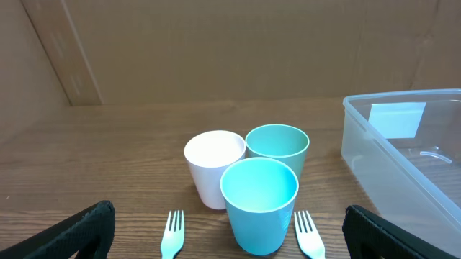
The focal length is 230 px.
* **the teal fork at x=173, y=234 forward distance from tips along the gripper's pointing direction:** 12cm
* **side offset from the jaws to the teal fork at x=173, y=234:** left 7cm
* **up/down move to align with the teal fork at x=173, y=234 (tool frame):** down 16cm
